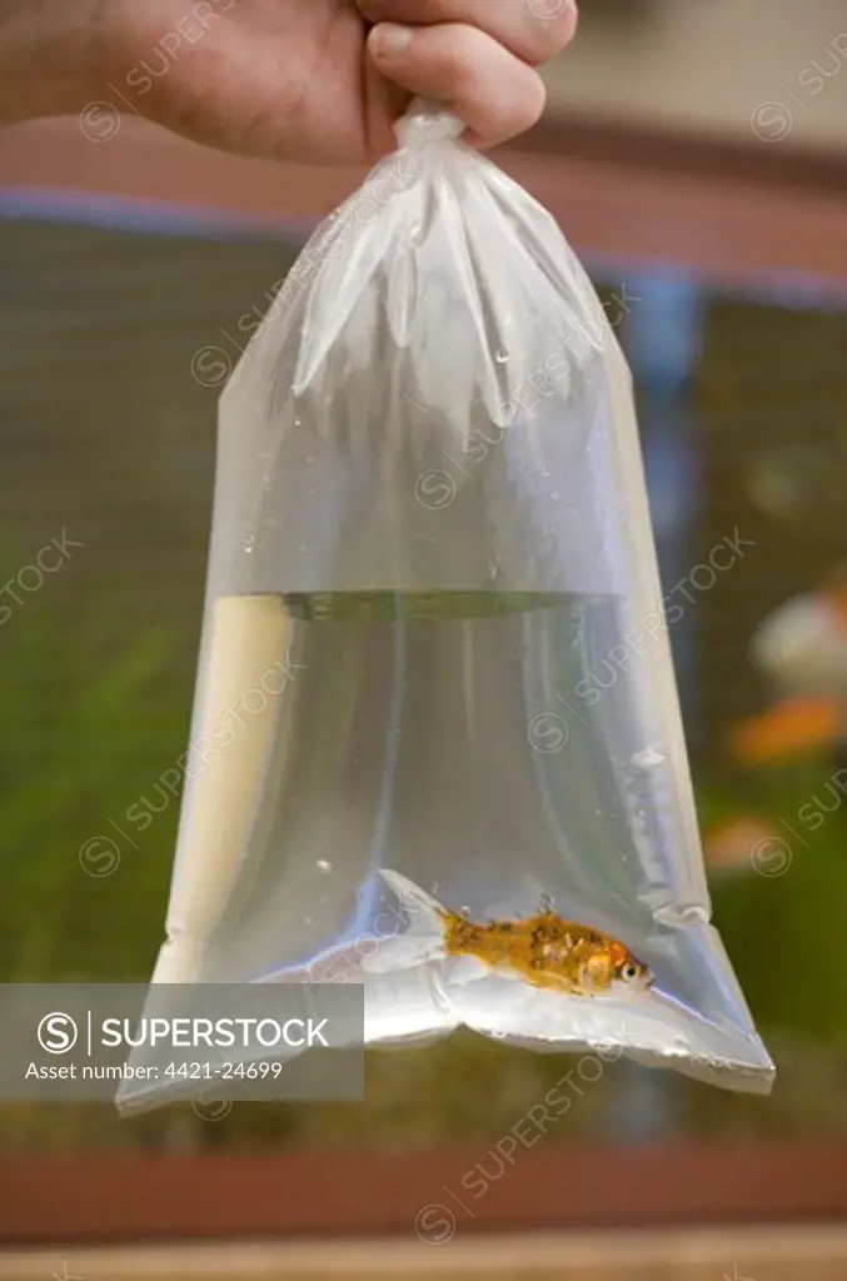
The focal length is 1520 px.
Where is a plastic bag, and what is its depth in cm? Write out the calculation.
Location: (447, 651)
Edges: (402, 128), (493, 1035)
Size in the image = sqrt((493 - 402)^2 + (1035 - 128)^2) = 912 px
Physical size ≈ 27.0 cm
Distance = focal length * physical size / size in the image = 1520 * 27.0 / 912 = 45.0 cm
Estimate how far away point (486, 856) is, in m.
0.452
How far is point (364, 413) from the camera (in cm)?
45.5
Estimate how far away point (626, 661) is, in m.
0.442
